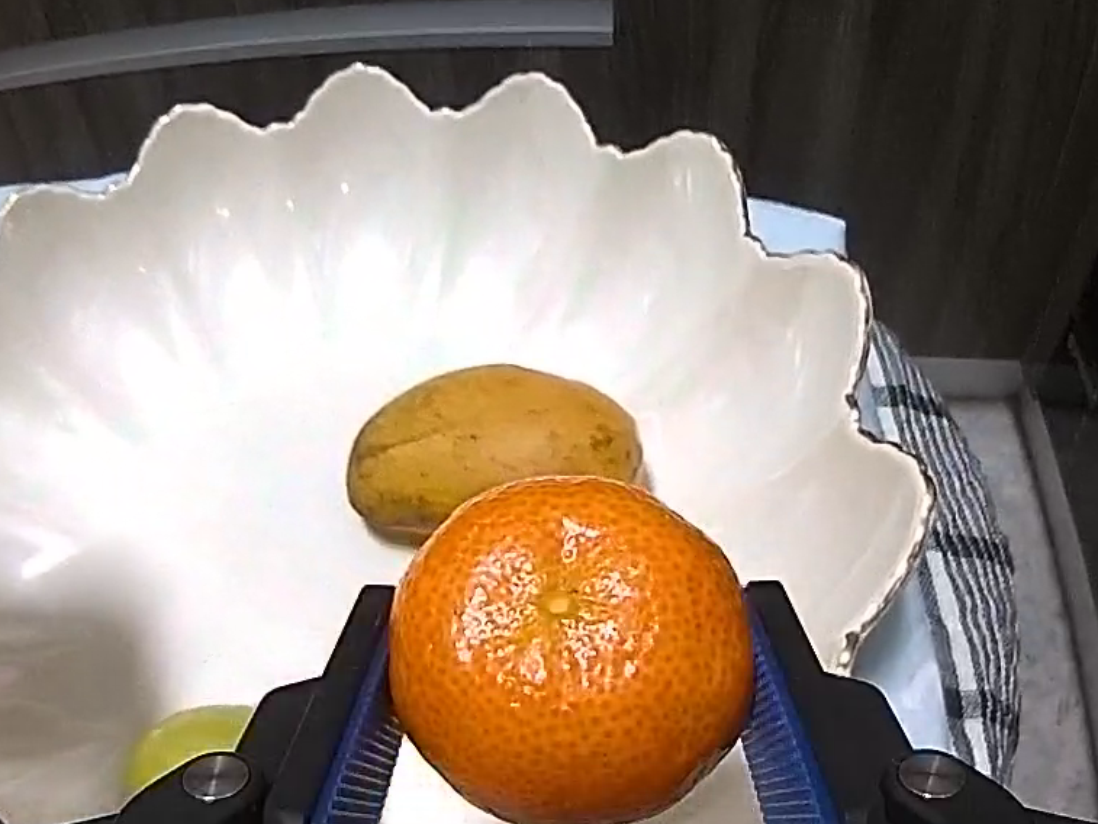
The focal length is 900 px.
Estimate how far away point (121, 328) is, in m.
0.272
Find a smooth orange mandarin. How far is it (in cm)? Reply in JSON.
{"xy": [567, 639], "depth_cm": 9.3}
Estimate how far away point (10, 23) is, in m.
0.591
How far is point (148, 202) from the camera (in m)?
0.275
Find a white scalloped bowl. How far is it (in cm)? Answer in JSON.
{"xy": [164, 357], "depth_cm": 27.8}
